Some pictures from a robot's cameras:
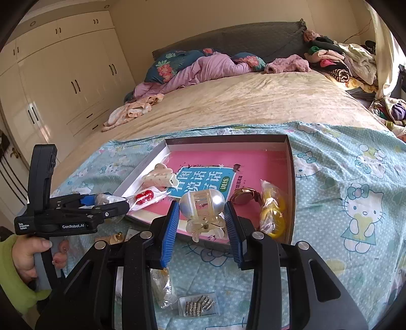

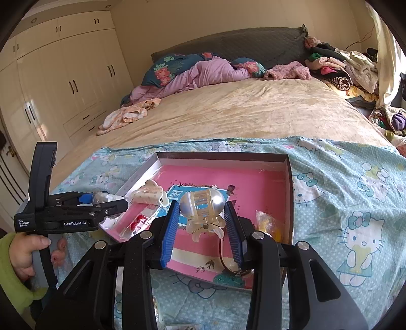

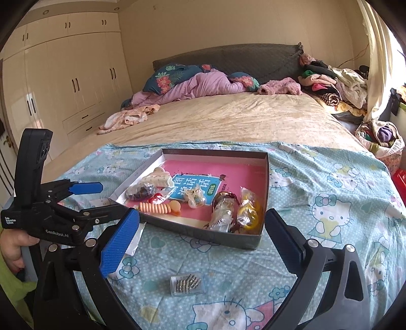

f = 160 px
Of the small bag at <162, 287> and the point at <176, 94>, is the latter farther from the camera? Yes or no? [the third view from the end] yes
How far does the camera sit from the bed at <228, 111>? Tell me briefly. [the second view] It's 0.579m away.
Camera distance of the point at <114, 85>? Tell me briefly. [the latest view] Somewhere near 2.150m.
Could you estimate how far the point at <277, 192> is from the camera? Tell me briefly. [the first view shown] Estimated at 0.189m.
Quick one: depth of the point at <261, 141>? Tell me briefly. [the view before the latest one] Around 0.357m.
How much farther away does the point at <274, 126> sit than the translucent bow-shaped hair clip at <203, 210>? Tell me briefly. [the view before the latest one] Just about 0.309m.
